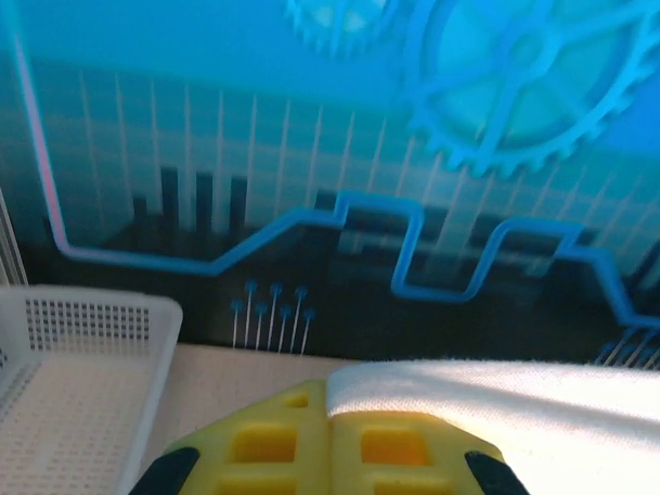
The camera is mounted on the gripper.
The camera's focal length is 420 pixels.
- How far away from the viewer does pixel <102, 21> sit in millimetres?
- around 422 mm
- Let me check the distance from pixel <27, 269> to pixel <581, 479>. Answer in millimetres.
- around 690 mm
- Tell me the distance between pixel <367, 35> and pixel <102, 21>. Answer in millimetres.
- around 271 mm
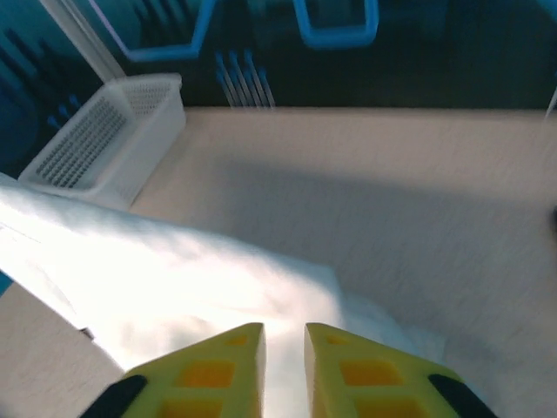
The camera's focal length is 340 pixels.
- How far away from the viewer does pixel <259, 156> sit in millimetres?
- around 679 mm
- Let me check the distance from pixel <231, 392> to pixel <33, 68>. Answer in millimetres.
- around 912 mm
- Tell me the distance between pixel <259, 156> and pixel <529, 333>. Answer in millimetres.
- around 504 mm
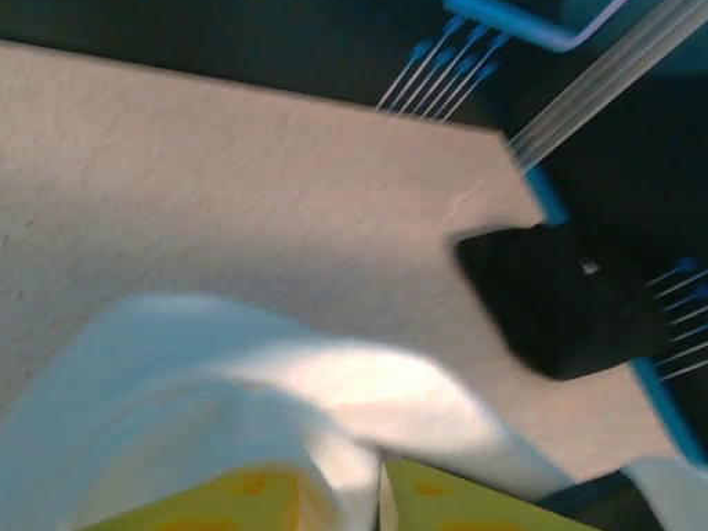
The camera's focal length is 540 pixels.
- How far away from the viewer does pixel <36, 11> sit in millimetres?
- around 397 mm
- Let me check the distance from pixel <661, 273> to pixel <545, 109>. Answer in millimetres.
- around 265 mm
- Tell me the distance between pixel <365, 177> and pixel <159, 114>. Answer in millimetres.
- around 208 mm
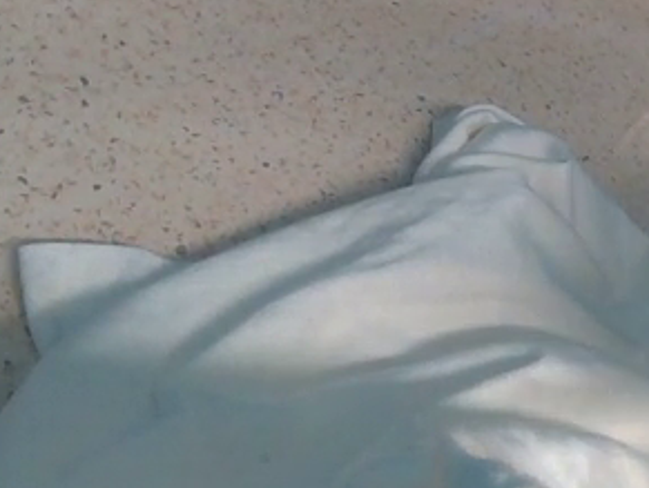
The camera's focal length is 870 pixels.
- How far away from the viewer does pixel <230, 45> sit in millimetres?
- around 420 mm
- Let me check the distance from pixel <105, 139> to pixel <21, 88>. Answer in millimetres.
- around 36 mm
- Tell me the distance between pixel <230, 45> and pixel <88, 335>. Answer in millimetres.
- around 168 mm
